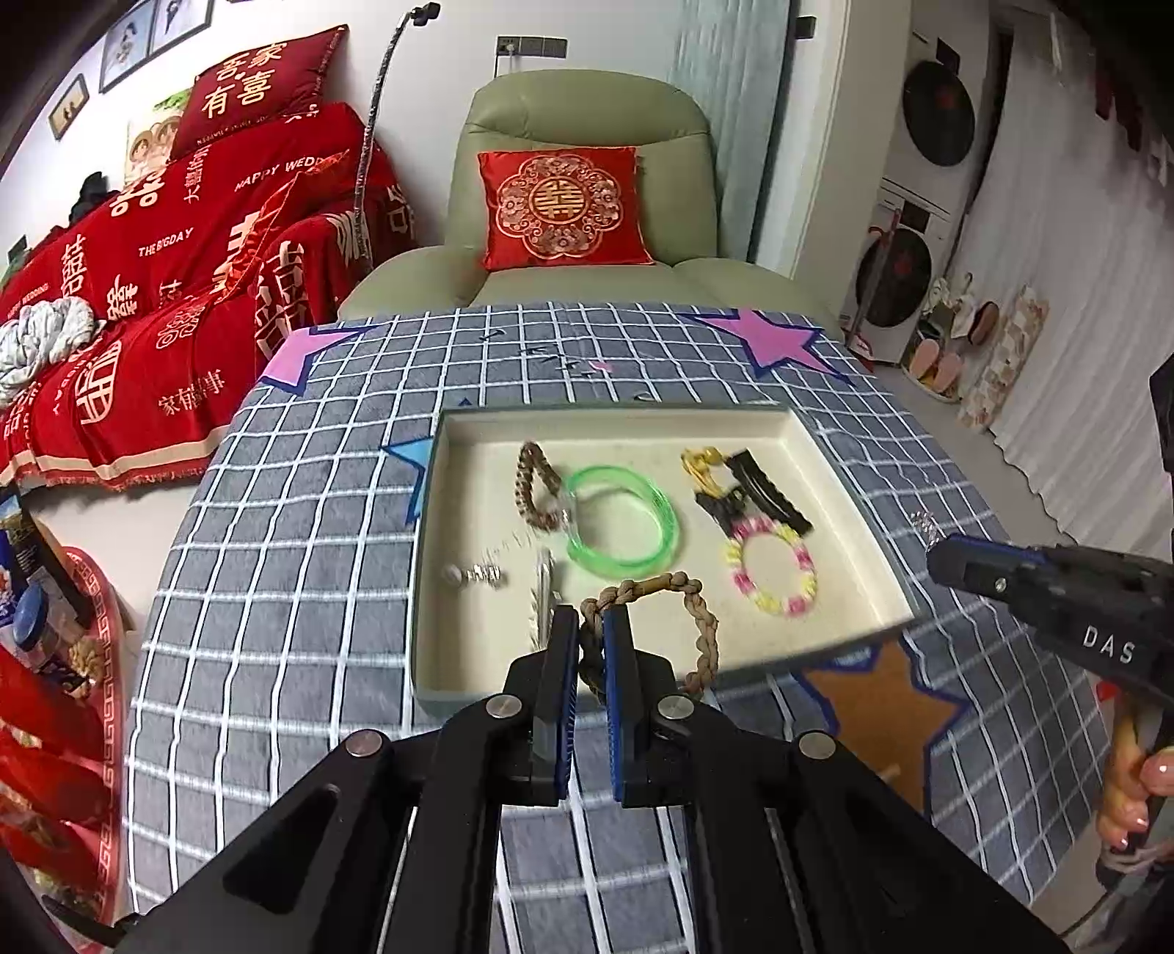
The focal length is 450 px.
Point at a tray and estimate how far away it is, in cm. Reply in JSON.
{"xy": [467, 634], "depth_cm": 23.0}
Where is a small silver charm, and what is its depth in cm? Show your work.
Position in the image: (491, 574)
Edge pixels: (442, 576), (504, 576)
Size in the image = 504 − 442 = 62 px
True size ≈ 3.6 cm
Depth = focal length × true size ÷ size in the image = 450 × 3.6 ÷ 62 = 26.1 cm
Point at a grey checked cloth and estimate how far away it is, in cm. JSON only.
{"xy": [275, 643], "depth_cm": 20.8}
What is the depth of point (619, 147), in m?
0.984
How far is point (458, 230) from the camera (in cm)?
104.8
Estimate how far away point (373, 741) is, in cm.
6.1
